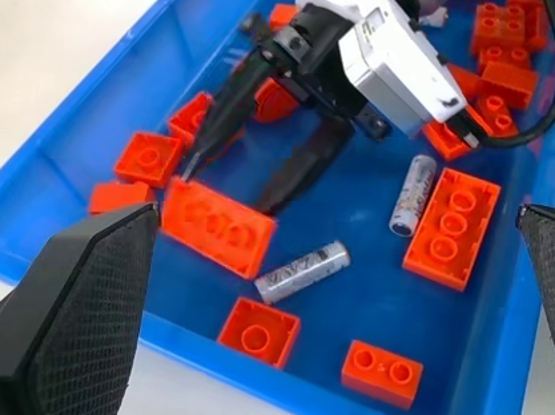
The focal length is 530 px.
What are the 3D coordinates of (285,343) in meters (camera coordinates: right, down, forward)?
(0.003, 0.057, 0.220)

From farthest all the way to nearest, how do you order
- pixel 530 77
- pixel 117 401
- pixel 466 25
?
pixel 466 25
pixel 530 77
pixel 117 401

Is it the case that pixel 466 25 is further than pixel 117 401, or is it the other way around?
pixel 466 25

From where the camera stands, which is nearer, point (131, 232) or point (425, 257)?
point (131, 232)

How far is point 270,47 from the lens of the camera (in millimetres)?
229

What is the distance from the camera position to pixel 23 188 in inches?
9.30

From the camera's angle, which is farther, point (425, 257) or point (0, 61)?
point (0, 61)

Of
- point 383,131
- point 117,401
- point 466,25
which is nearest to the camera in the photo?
point 117,401

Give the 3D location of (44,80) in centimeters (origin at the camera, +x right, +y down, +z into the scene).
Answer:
(-15.5, -8.4, 34.7)

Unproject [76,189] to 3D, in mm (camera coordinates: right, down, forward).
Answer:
(-101, -9, 265)

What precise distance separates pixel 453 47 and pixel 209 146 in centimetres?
18.0

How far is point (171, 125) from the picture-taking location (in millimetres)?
282

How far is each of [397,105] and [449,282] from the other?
0.086 m

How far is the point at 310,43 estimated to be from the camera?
228mm

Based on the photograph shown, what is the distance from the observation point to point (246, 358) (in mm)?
180

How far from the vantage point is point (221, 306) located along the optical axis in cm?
24.4

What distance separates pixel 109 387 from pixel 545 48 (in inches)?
12.65

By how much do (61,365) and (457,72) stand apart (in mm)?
282

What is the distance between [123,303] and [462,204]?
206mm

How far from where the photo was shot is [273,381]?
0.175 metres

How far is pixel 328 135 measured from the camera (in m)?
0.258

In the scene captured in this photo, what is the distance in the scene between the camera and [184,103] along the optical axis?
0.318 metres

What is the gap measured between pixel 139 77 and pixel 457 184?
177mm
